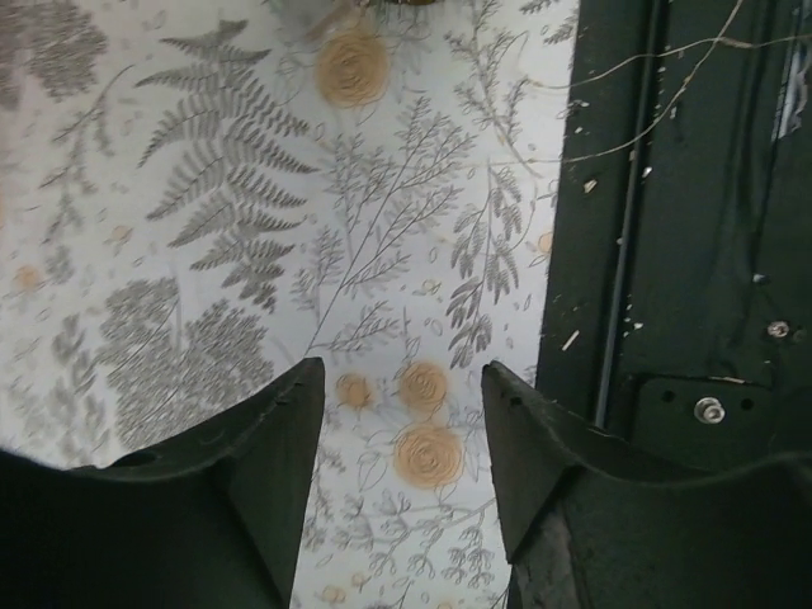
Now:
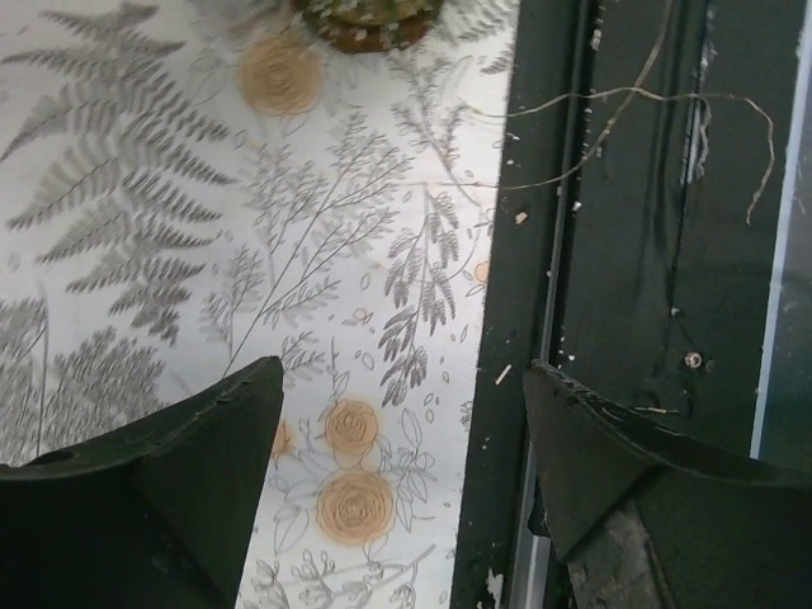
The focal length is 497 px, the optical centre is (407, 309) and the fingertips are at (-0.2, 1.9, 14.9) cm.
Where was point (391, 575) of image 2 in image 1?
[460, 517]
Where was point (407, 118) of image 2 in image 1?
[470, 97]
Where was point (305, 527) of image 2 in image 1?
[384, 470]
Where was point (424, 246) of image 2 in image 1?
[488, 220]
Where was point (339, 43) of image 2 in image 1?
[403, 31]
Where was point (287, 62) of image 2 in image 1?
[357, 56]
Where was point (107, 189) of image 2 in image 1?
[215, 184]
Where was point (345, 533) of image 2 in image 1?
[419, 478]
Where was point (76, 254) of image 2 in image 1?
[196, 240]
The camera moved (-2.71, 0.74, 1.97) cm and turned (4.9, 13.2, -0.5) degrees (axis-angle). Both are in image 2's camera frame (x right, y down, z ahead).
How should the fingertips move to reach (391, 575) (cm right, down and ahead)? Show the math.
In image 1: (460, 517)
Lens distortion: small
Corrected for the turn = (460, 517) rotated by (-4.9, -13.2, 0.5) degrees = (343, 570)
Disparity in x = 343 - 391 = -48 px
Pixels from centre = 343 - 407 = -64 px
Depth = (focal length * move right - pixels from centre * move ahead) / disparity = (497 * (-2.71) - (-64) * 1.97) / (-48) = (-1346.87 - (-126.08)) / (-48) = -1220.79 / (-48) = 25.4 cm
Right of the camera: about -0.9 cm
Down from the camera: about 13.8 cm
From the fingertips = (right, down, depth) - fingertips = (-0.9, 13.8, 25.4) - (-0.2, 1.9, 14.9) = (-0.7, 11.9, 10.5) cm
Between the fingers? no
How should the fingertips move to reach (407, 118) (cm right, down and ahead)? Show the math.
In image 1: (470, 97)
Lens distortion: small
Corrected for the turn = (470, 97) rotated by (-4.9, -13.2, 0.5) degrees = (356, 146)
Disparity in x = 356 - 407 = -51 px
Pixels from centre = 356 - 407 = -51 px
Depth = (focal length * move right - pixels from centre * move ahead) / disparity = (497 * (-2.71) - (-51) * 1.97) / (-51) = (-1346.87 - (-100.47)) / (-51) = -1246.4 / (-51) = 24.4 cm
Right of the camera = (x - centre x) * depth / focal length = (407 - 407) * 24.4 / 497 = 0.0 cm
Down from the camera = (y - centre y) * depth / focal length = (118 - 309) * 24.4 / 497 = -9.4 cm
From the fingertips = (right, down, depth) - fingertips = (0.0, -9.4, 24.4) - (-0.2, 1.9, 14.9) = (0.2, -11.3, 9.5) cm
Between the fingers? no
